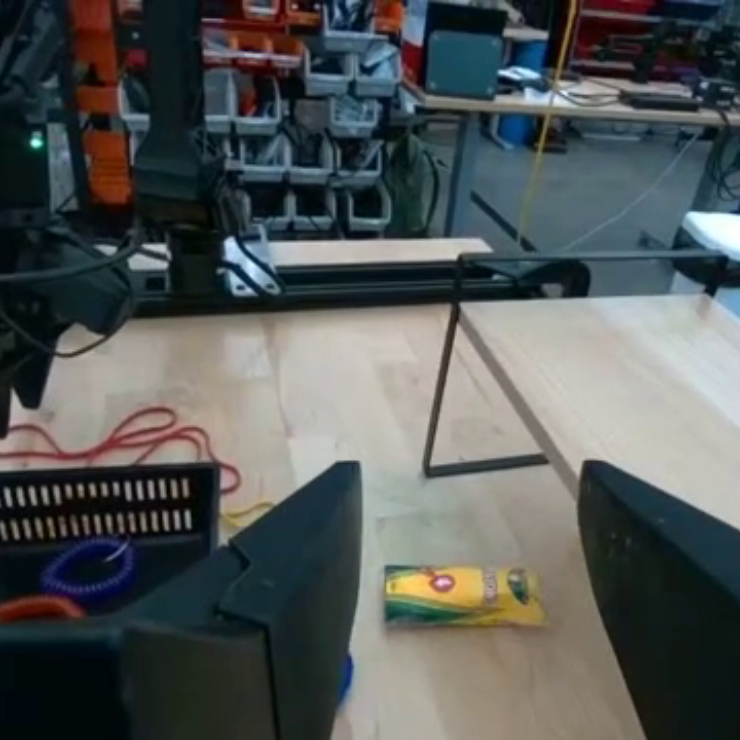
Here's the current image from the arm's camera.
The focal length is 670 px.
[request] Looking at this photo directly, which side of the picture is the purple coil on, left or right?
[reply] Left.
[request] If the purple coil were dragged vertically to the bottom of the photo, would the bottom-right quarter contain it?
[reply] No.
